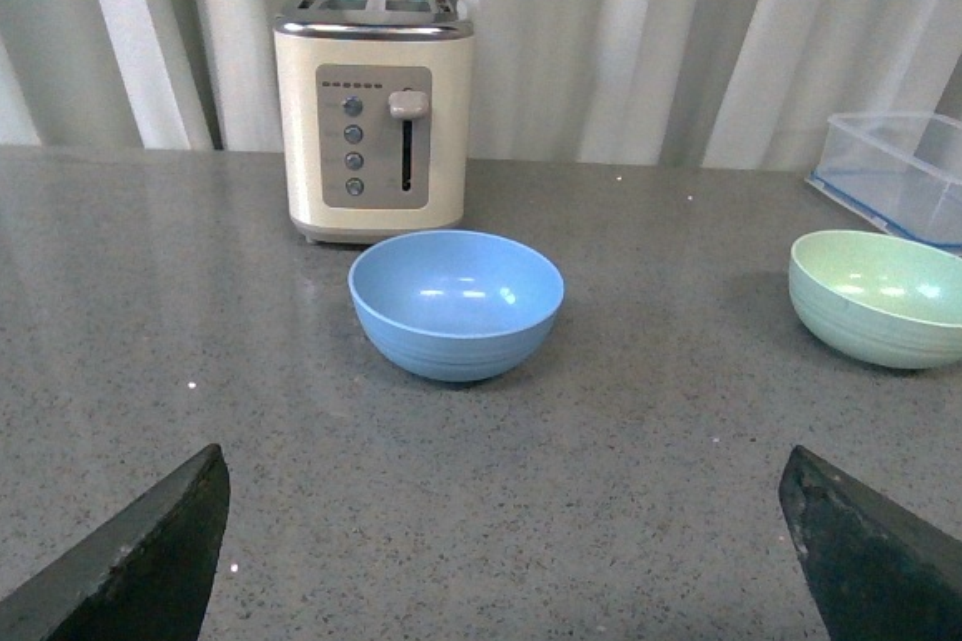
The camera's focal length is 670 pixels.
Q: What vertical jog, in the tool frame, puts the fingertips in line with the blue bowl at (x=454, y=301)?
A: 15.1cm down
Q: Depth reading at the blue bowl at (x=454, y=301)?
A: about 47.6cm
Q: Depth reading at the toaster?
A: about 49.9cm
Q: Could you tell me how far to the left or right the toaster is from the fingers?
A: 5.5cm left
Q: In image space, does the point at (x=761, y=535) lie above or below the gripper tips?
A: below
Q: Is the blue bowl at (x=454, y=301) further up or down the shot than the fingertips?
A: up
